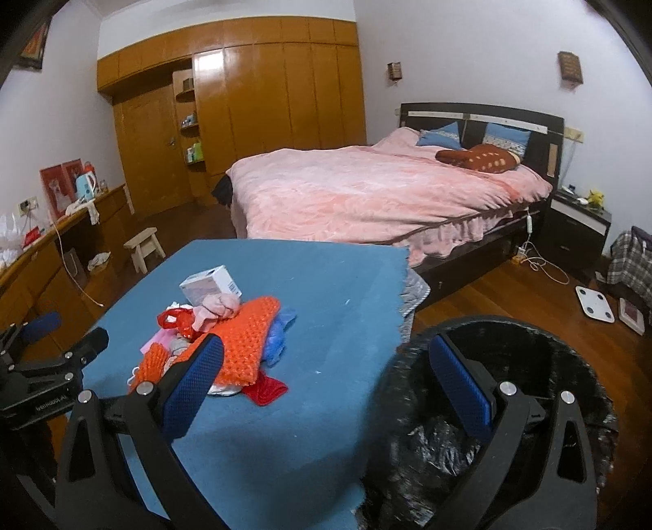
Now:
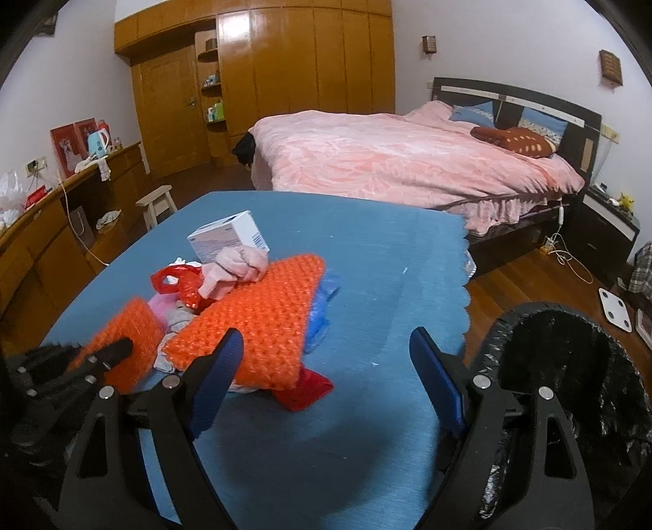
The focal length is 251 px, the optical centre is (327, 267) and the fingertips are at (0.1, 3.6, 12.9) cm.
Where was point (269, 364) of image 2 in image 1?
[238, 369]
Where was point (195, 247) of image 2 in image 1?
[186, 293]
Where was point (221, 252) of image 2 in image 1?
[206, 297]
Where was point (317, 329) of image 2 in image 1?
[276, 349]
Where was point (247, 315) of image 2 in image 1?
[225, 340]
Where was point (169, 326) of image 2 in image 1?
[172, 352]
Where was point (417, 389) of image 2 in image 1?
[349, 388]
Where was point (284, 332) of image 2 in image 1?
[247, 349]
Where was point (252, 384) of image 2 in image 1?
[228, 382]
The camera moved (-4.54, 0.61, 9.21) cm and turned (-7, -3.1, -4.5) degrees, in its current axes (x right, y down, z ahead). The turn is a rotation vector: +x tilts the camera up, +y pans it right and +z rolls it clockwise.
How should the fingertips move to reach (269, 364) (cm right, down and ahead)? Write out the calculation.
Match in image 1: (238, 369)
Lens distortion: too large to triangulate
Depth ~ 13.7 cm
Right of the camera ~ -3.4 cm
Down from the camera ~ 5.7 cm
Offset = (right, down, depth) - fingertips = (-3.4, 5.7, 13.7) - (0.1, 3.6, 12.9) = (-3.5, 2.1, 0.8) cm
Would closing now pinch that exact spot? no
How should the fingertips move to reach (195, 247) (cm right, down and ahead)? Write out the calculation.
Match in image 1: (186, 293)
Lens distortion: too large to triangulate
Depth ~ 29.9 cm
Right of the camera ~ -17.5 cm
Down from the camera ~ -2.7 cm
Offset = (right, down, depth) - fingertips = (-17.5, -2.7, 29.9) - (0.1, 3.6, 12.9) = (-17.6, -6.3, 17.0) cm
Would closing now pinch that exact spot? no
